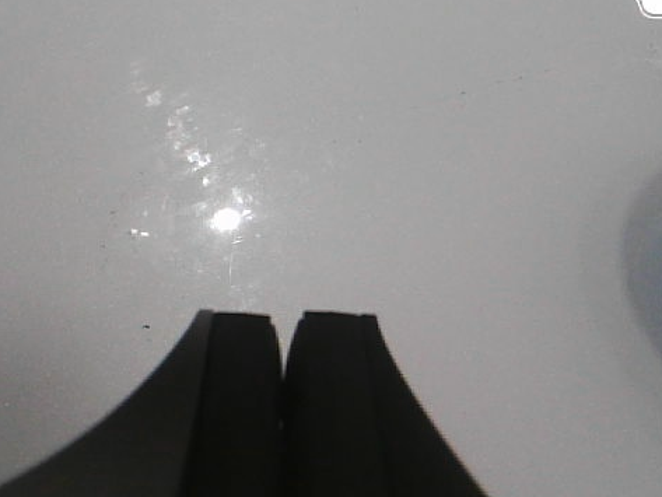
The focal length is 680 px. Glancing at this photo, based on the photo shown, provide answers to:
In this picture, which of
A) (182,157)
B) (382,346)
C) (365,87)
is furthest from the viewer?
(365,87)

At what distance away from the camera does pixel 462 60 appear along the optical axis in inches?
17.05

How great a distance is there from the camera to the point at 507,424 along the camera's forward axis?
1.074 ft

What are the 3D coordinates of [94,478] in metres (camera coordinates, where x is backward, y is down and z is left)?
(-0.071, 0.023, 0.024)

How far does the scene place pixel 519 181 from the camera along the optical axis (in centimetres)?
39.2

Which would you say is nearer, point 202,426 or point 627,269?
point 202,426

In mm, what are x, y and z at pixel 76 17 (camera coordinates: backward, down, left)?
(-431, -150, 165)

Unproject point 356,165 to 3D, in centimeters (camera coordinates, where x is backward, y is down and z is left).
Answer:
(-39.0, -4.7, -1.4)

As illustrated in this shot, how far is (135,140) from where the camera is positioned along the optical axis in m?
0.388

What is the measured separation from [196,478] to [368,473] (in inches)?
0.74

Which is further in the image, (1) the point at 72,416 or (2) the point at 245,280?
(2) the point at 245,280

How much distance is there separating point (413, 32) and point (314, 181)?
5.25 inches

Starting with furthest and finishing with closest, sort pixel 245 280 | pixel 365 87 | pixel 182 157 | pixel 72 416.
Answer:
pixel 365 87 → pixel 182 157 → pixel 245 280 → pixel 72 416

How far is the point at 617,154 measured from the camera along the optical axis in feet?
1.330

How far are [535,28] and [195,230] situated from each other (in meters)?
0.259

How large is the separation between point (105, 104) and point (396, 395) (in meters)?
0.354

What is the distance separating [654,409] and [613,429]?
0.90 inches

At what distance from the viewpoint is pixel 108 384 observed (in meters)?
0.322

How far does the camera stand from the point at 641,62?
0.441 metres

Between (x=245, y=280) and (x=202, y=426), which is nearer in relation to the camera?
(x=202, y=426)

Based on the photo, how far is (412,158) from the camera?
39.5 cm

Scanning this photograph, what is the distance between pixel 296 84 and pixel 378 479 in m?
0.362

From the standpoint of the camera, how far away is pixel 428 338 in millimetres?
344
